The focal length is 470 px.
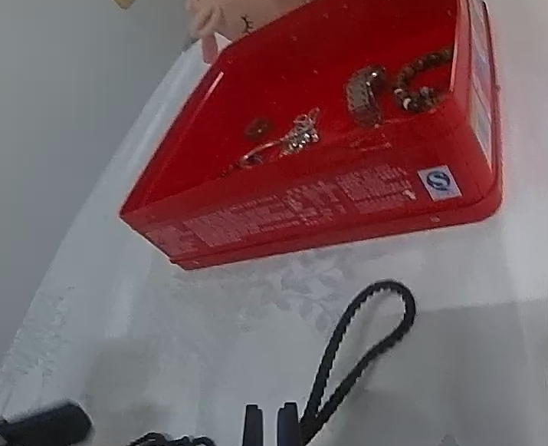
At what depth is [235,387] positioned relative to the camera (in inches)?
9.73

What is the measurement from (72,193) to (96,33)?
1.856ft

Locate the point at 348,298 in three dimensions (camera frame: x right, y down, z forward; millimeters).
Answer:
(38, 39, 238)

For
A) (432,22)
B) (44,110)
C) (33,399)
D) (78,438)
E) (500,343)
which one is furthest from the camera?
(44,110)

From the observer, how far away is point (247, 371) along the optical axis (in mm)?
249

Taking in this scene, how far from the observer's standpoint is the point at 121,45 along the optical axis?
1.50 metres

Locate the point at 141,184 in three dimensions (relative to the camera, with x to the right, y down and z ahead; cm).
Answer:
(-10.2, -3.1, 35.4)

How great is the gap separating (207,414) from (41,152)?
1.20 meters

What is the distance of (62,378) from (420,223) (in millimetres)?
346

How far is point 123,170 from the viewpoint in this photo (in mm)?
650

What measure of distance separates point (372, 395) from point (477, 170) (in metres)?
0.11

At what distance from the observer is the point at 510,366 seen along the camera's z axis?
161 millimetres

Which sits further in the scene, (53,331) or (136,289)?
(53,331)

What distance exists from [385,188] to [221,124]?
249 millimetres

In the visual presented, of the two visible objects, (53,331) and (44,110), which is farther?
(44,110)

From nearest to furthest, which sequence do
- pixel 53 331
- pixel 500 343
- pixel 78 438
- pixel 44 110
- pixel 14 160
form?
pixel 500 343, pixel 78 438, pixel 53 331, pixel 14 160, pixel 44 110

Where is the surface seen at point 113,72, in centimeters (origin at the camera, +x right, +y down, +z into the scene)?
(-52.6, -51.7, 145.9)

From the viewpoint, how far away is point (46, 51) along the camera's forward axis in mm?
1261

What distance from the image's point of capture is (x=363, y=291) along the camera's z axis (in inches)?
9.26

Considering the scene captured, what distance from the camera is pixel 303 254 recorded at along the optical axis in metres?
0.28

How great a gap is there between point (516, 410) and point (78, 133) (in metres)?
1.41

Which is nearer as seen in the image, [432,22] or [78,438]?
[78,438]

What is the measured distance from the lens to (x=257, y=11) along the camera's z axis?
49.9 cm
